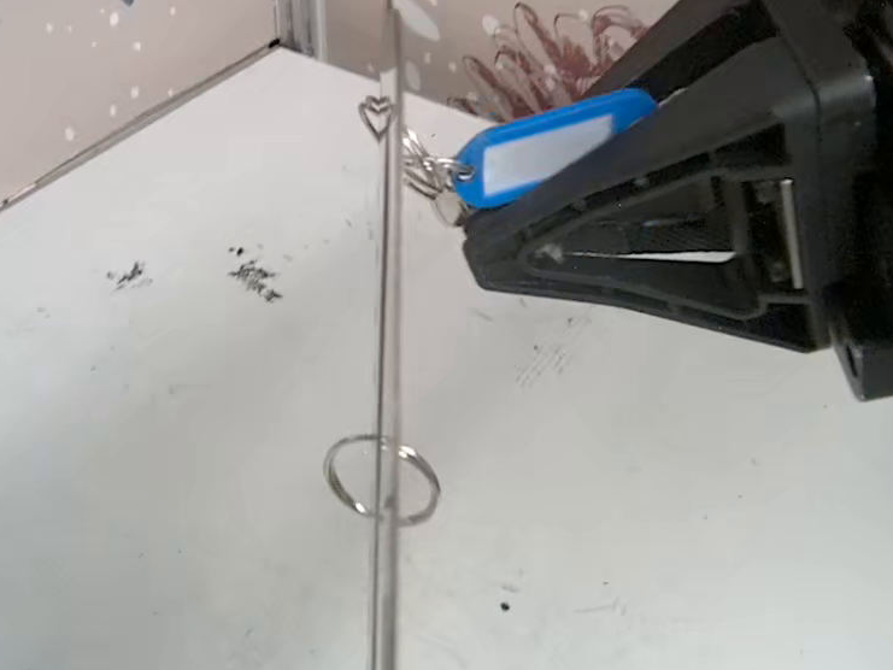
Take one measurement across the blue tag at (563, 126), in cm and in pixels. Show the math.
True span ≈ 4.5 cm
Edges: (457, 191), (625, 89)
Span in pixels = √((625 − 457)² + (191 − 89)²) = 197 px
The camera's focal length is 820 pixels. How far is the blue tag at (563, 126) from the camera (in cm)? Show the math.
Depth = focal length × true span / span in pixels = 820 × 4.5 / 197 = 18.7 cm
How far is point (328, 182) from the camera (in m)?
0.682
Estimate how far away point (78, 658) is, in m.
0.386
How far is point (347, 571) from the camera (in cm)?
41.9
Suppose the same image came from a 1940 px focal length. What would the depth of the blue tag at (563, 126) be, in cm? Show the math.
Depth = focal length × true span / span in pixels = 1940 × 4.5 / 197 = 44.3 cm
